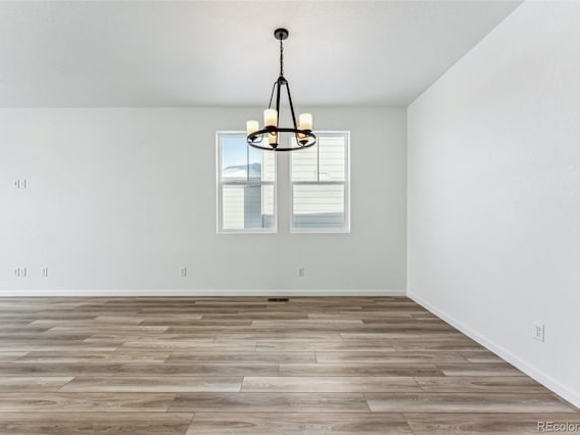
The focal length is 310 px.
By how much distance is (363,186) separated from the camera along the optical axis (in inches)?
179

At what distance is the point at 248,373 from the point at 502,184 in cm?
247

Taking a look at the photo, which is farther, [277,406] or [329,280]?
[329,280]

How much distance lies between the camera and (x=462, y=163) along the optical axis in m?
3.16

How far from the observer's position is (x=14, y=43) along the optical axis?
2.68 metres

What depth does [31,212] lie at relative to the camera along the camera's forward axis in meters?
4.34

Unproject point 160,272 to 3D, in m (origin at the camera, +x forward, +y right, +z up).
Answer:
(4.42, -1.90, -0.80)

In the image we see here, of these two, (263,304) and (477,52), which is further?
(263,304)

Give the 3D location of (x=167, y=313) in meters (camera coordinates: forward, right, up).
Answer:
(3.60, -1.46, -1.15)

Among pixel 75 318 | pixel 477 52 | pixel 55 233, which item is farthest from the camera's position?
pixel 55 233

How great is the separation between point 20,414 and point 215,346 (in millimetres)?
1325

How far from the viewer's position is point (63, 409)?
1.76m

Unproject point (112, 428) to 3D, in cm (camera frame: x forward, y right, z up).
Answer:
(162, -96, -114)

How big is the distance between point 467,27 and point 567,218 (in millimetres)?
1722

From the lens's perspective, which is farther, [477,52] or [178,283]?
[178,283]

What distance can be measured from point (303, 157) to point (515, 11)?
2.73 metres

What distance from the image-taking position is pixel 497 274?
2.61 m

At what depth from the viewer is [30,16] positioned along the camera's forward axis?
234cm

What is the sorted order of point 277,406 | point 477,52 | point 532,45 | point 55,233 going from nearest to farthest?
point 277,406, point 532,45, point 477,52, point 55,233

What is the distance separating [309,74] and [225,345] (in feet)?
9.55

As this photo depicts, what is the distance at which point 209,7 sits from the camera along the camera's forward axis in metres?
2.28

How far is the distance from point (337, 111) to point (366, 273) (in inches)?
94.3

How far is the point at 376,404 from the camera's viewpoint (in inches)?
74.3
